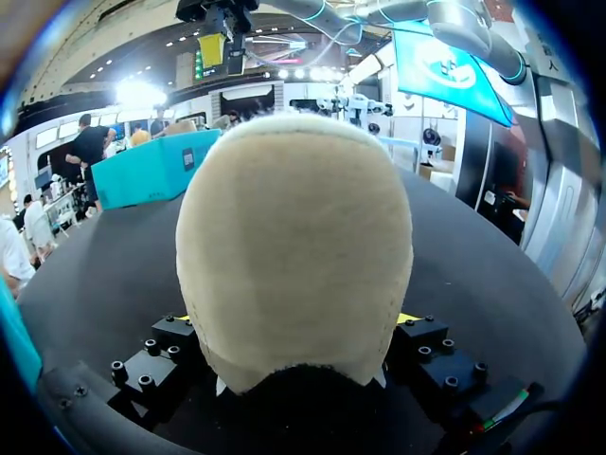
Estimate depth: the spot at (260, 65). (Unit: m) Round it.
3.90

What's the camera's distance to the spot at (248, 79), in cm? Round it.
407

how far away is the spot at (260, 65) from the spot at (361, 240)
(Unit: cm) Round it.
597

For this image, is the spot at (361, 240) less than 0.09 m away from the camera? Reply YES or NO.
YES

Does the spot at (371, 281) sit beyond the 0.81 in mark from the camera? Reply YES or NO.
YES

